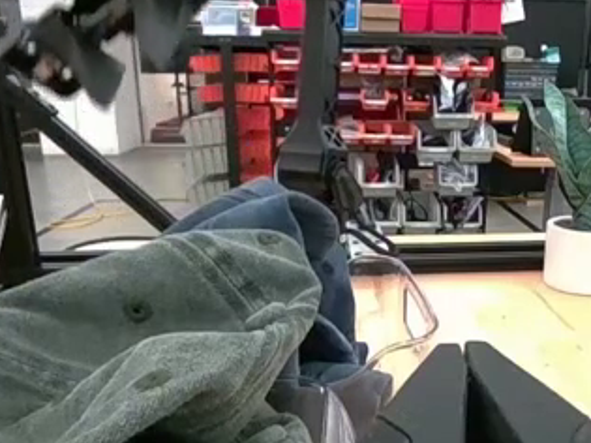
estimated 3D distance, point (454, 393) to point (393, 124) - 2.3m
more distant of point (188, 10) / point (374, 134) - point (374, 134)
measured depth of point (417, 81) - 2.3m
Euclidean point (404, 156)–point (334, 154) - 1.7m
